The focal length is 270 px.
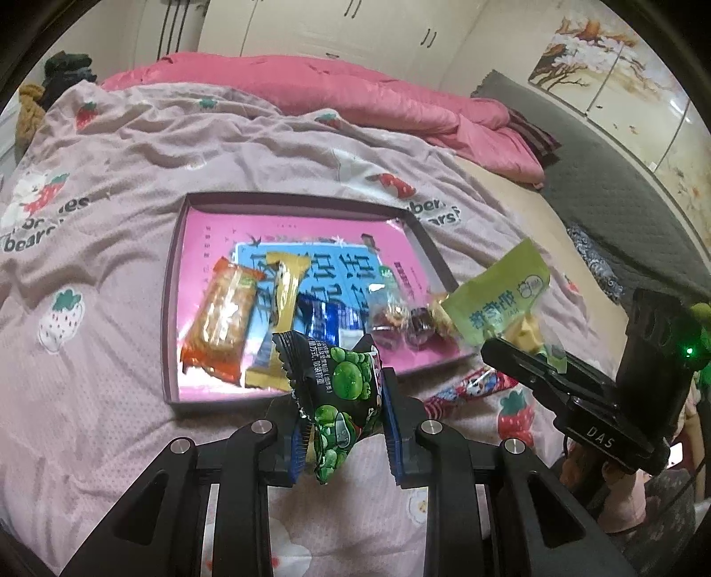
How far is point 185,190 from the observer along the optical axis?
0.27 m

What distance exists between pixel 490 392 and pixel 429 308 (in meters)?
0.11

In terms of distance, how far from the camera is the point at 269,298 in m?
0.23

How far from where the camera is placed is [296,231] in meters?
0.31

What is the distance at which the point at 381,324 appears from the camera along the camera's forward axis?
0.24 m

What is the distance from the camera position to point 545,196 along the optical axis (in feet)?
3.92

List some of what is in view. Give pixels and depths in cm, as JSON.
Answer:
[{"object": "pink tray", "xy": [171, 284], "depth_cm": 19.5}, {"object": "black pea snack bag", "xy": [339, 399], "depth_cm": 8.5}]

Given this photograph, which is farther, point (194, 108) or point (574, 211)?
point (574, 211)

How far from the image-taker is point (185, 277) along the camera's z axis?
0.720 feet

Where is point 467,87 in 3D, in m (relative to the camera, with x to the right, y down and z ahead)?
(1.143, -2.112, 1.859)

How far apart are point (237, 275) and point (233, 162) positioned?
0.758 ft

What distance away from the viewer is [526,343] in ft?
0.48

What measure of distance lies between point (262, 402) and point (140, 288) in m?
0.16

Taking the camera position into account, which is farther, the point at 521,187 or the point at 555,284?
the point at 521,187

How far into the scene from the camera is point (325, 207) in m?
0.33

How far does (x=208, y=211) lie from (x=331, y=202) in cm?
15.2

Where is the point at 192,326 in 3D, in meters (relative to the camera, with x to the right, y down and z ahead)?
(-0.119, 0.017, 0.182)

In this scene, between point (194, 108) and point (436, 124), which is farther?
point (436, 124)
